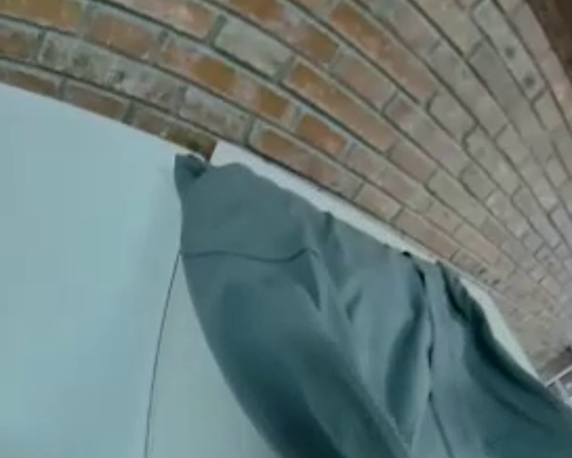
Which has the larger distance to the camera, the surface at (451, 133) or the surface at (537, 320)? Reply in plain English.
As for the surface at (451, 133) and the surface at (537, 320), the farther away is the surface at (537, 320).
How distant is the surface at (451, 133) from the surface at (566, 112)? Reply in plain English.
A straight line from the surface at (566, 112) to the surface at (451, 133) would be 31.2 cm long.
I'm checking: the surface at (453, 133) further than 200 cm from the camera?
Nope.
